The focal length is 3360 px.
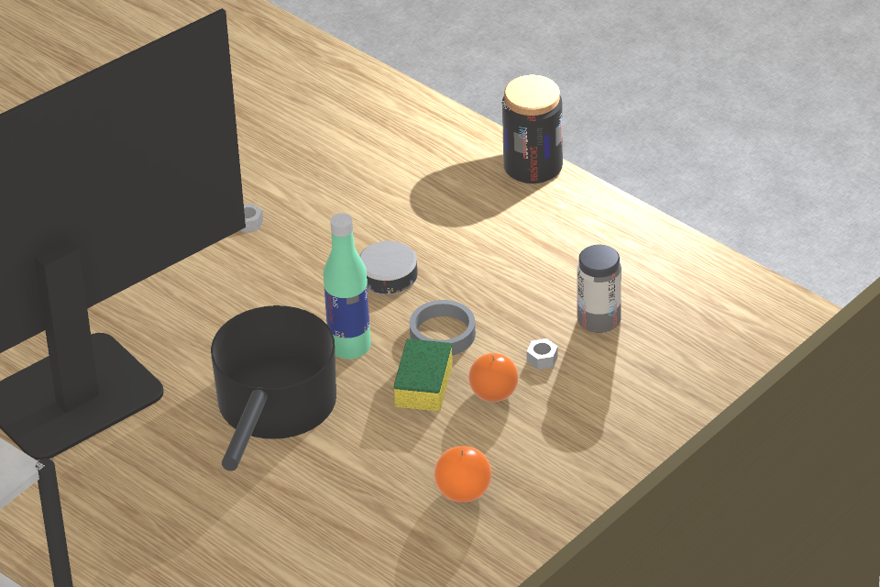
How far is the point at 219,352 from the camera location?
464.0cm

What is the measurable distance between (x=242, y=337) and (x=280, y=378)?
0.078m

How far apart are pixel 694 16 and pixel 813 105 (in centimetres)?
33.8

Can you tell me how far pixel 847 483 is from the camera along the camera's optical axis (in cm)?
481.5

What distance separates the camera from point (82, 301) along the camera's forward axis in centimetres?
453.9

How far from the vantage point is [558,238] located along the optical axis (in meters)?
4.894

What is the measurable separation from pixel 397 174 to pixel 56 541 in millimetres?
1395

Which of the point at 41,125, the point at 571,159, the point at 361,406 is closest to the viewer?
the point at 41,125

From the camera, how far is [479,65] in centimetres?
617.6

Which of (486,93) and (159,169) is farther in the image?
(486,93)

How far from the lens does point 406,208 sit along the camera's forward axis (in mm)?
4954

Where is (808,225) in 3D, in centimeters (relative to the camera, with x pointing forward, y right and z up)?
(581.5, 63.8, 11.8)

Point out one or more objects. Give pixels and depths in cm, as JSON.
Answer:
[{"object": "monitor", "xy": [108, 220], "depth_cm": 452.7}, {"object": "pot", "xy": [272, 375], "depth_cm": 468.9}]

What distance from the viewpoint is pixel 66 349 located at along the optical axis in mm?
4570

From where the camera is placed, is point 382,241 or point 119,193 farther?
point 382,241

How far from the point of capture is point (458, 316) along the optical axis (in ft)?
15.635

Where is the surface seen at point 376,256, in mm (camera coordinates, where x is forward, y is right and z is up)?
(4823, -91, 53)

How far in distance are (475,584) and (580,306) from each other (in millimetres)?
514
